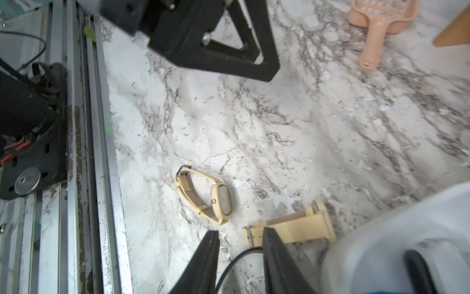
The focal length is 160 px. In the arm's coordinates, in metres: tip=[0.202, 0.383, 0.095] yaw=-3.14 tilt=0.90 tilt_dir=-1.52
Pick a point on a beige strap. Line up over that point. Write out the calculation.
Beige strap: pixel (307, 225)
Where the gripper would land: (241, 234)
Offset right in the picture ~ 0.056 m
Offset up in the picture ~ 0.009 m
Picture right, in the arm's axes = (cos(yaw), sin(yaw)) = (cos(-3.14), sin(-3.14)) = (-1.000, -0.002)
Picture up, in the arm's axes = (-sin(yaw), cos(yaw)) = (0.002, -1.000)
Move = offset right * picture right + offset up * picture up = 0.056 * (-1.000, -0.002) + 0.009 * (0.002, -1.000) = (-0.056, -0.009) m
New position = tip + move = (0.202, 0.383) + (-0.056, -0.009) = (0.146, 0.374) m
Distance to move = sqrt((-0.056)**2 + (-0.009)**2) = 0.057 m
Lined up before moving (within 0.02 m)? 0.057 >= 0.02, so no
